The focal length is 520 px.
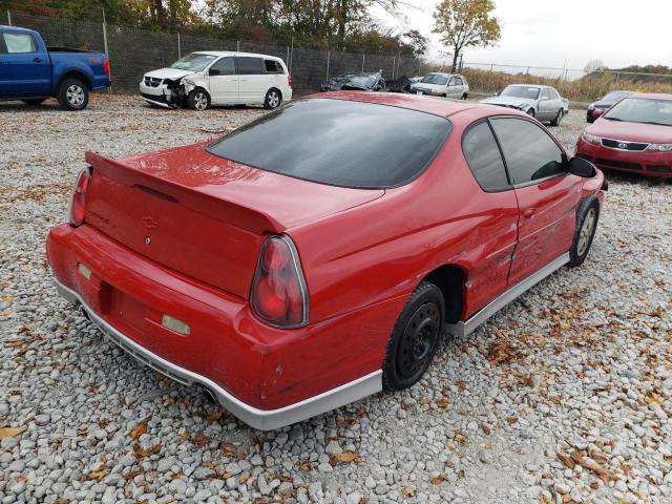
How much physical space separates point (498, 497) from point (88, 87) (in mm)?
13100

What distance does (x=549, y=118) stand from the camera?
17250 mm

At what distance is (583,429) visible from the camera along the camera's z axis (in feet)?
9.19

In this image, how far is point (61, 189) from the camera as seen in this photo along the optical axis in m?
6.18

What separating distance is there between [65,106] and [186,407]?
39.2 feet

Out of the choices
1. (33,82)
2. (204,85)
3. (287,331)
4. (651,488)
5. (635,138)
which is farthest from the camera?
(204,85)

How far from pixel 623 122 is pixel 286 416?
9.77m

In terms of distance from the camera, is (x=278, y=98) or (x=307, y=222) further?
(x=278, y=98)

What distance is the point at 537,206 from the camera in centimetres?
357

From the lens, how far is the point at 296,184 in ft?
8.40

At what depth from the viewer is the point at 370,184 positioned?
2.62m

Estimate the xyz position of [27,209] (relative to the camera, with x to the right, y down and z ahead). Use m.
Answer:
(-3.22, -0.44, 5.41)

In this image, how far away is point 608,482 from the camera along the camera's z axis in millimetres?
2461

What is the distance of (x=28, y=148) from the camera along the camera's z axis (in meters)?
8.17

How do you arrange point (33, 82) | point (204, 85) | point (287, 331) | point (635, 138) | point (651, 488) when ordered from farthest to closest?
point (204, 85), point (33, 82), point (635, 138), point (651, 488), point (287, 331)

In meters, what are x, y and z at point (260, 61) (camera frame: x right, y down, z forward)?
(-2.32, -5.89, 16.00)

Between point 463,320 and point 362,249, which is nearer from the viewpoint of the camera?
point 362,249

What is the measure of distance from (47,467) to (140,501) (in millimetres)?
470

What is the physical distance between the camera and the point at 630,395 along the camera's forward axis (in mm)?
3145

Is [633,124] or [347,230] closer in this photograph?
[347,230]

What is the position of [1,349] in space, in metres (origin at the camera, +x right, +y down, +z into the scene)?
(-1.96, 0.57, 3.03)

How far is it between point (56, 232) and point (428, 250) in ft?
6.69

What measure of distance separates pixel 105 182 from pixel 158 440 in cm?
131
